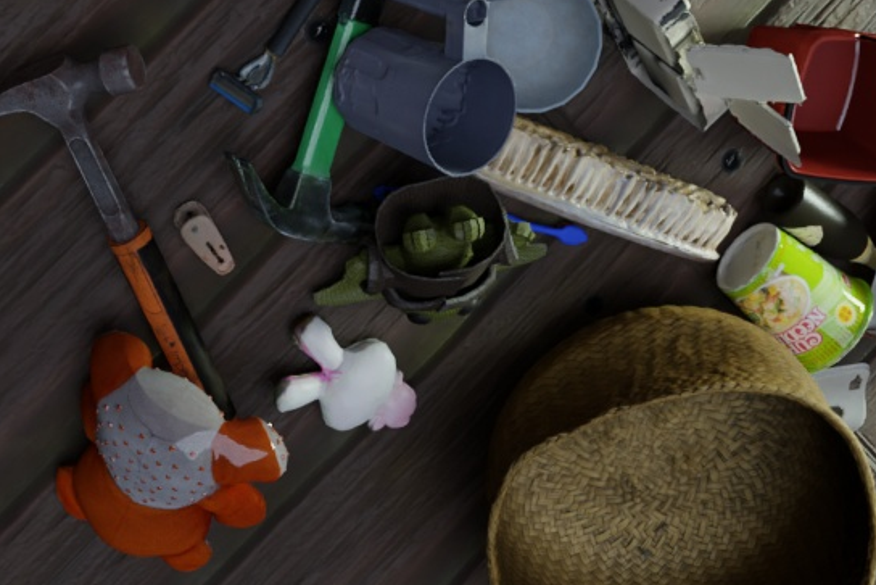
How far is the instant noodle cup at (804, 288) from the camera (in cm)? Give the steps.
Opposite edges: (735, 237), (857, 343)
True size across the line of sight ≈ 13.7 cm
Size in the image = √((857 − 735)² + (343 − 237)²) = 162 px
Focal length ≈ 1480 px
Depth = focal length × true size ÷ size in the image = 1480 × 13.7 ÷ 162 = 125.2 cm
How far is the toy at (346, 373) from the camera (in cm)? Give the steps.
Opposite edges: (282, 380), (409, 422)
True size across the line of sight ≈ 10.3 cm
Size in the image = √((409 − 282)² + (422 − 380)²) = 134 px
Depth = focal length × true size ÷ size in the image = 1480 × 10.3 ÷ 134 = 113.8 cm
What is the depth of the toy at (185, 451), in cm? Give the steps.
Opposite edges: (81, 395), (265, 516)
True size across the line of sight ≈ 15.7 cm
Size in the image = √((265 − 81)² + (516 − 395)²) = 220 px
Depth = focal length × true size ÷ size in the image = 1480 × 15.7 ÷ 220 = 105.6 cm
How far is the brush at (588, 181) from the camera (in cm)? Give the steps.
Opposite edges: (499, 149), (728, 234)
True size across the line of sight ≈ 18.9 cm
Size in the image = √((728 − 499)² + (234 − 149)²) = 244 px
Depth = focal length × true size ÷ size in the image = 1480 × 18.9 ÷ 244 = 114.6 cm
